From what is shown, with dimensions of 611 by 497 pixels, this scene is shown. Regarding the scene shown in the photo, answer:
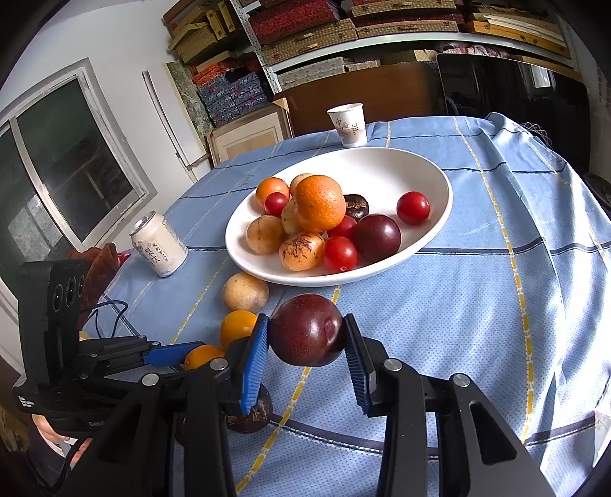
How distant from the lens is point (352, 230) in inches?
7.48

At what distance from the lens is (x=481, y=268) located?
15.9 centimetres

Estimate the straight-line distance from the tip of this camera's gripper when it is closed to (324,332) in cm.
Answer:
2.6

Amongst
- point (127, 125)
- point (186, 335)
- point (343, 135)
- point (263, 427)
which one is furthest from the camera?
point (127, 125)

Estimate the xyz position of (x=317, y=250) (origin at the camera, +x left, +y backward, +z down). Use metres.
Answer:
(-0.008, -0.194, -0.008)

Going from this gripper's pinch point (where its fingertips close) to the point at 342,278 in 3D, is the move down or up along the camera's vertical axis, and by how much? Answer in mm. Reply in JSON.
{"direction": "up", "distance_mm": 24}

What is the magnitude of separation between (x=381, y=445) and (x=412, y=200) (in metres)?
0.196

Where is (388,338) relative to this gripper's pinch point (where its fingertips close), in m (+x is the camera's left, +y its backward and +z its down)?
(-0.057, -0.025, 0.019)

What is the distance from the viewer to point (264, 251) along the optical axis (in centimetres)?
23.9

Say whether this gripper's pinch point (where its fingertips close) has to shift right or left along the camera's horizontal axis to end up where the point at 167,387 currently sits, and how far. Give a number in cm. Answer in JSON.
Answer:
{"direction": "left", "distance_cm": 5.3}

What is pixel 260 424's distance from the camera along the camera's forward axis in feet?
0.406

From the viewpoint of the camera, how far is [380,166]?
303mm

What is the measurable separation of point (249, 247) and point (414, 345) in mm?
184

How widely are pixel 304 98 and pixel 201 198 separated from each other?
98.6 centimetres

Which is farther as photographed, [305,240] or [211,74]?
[211,74]

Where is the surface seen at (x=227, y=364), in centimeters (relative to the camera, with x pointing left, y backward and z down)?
(3.0, -7.8, 3.9)

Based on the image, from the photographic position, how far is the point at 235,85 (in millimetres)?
1192

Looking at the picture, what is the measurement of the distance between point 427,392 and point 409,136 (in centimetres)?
47.8

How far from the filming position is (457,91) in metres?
0.703

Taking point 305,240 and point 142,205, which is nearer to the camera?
point 305,240

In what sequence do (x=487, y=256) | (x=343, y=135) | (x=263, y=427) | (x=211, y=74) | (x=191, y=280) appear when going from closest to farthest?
(x=263, y=427)
(x=487, y=256)
(x=191, y=280)
(x=343, y=135)
(x=211, y=74)

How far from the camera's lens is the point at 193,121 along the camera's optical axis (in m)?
1.320

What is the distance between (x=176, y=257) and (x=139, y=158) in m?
1.275

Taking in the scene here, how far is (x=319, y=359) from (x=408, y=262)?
13.1cm

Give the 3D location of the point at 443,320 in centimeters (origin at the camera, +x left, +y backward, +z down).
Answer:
(-9.9, -14.6, 4.4)

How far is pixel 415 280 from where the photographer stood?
179mm

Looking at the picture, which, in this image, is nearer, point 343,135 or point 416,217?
point 416,217
